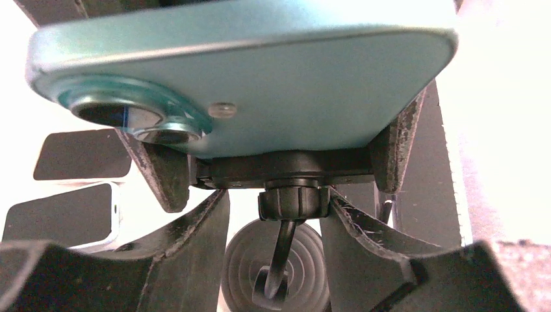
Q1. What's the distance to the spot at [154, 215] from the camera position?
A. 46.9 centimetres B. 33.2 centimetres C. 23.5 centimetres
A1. B. 33.2 centimetres

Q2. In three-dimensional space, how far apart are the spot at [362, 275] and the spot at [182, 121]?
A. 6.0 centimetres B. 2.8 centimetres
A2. A. 6.0 centimetres

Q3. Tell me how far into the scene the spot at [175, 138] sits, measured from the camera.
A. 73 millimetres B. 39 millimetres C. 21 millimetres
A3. A. 73 millimetres

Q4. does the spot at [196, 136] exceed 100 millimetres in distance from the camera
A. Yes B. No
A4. B. No

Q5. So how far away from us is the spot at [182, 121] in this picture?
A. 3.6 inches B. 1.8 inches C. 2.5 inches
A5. C. 2.5 inches

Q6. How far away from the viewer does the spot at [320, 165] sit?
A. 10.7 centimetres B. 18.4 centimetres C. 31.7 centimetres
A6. A. 10.7 centimetres

